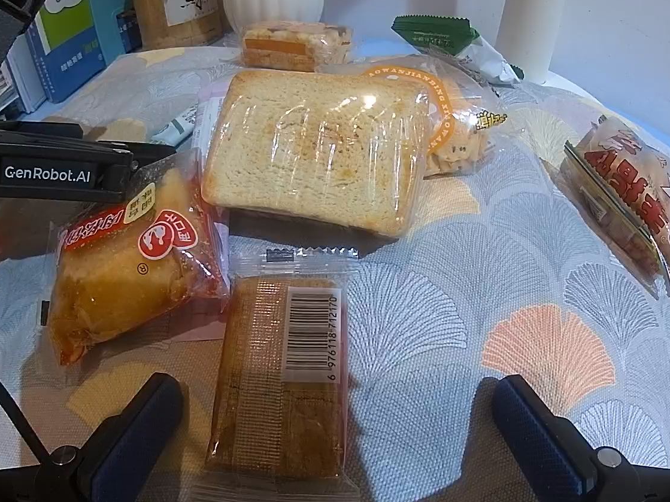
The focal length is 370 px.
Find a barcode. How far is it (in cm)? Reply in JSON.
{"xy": [312, 321], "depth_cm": 10.3}
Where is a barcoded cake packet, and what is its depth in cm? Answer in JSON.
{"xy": [279, 419], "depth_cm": 8.7}
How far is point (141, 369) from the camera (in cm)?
10.5
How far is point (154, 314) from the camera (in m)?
0.10
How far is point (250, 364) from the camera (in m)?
0.10
